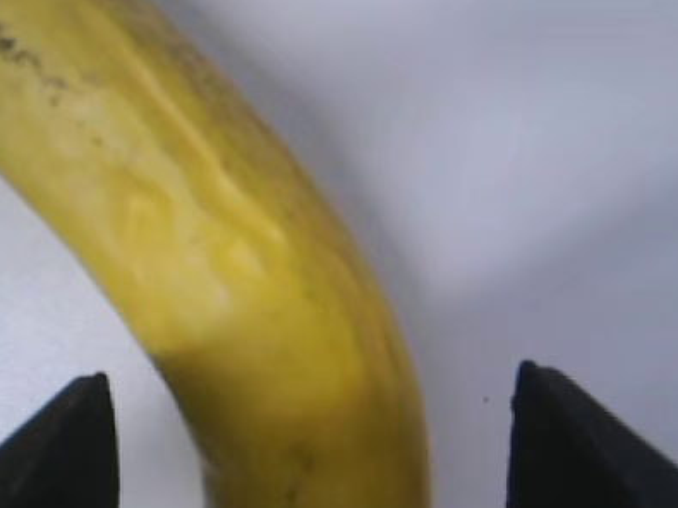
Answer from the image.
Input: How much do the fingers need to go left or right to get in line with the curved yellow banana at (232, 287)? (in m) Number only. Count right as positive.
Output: -0.010
